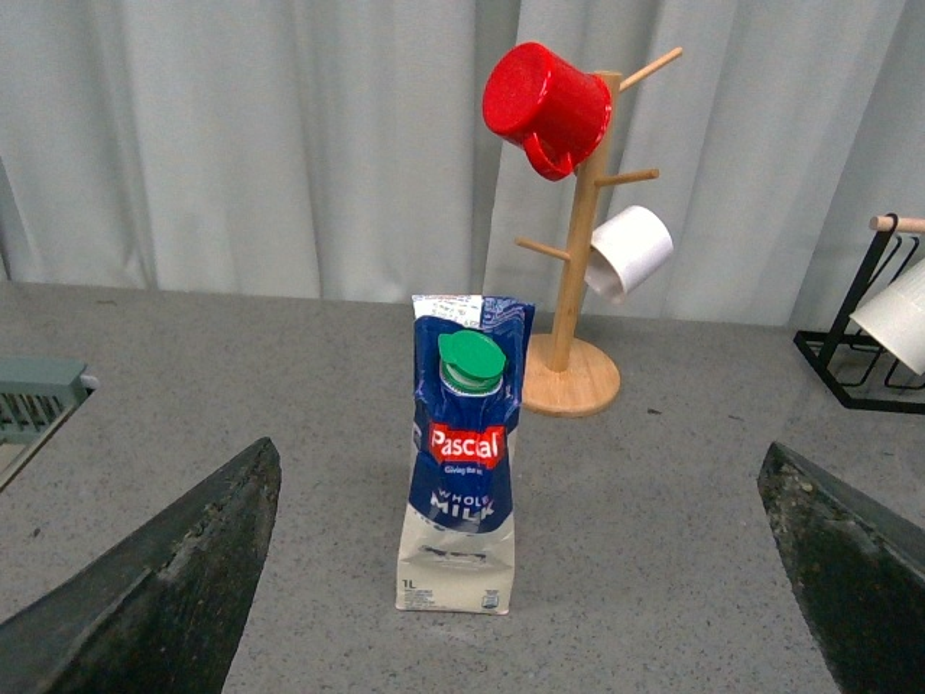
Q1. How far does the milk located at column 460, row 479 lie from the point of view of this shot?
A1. 28.2cm.

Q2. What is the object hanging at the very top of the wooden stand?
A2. It is a red mug.

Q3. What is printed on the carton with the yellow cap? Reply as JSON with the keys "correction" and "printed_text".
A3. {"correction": "The carton's cap is green, not yellow.", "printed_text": "Pascual, Whole Milk, 1L"}

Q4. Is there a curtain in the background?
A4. Yes, a pale grey curtain hangs across the background.

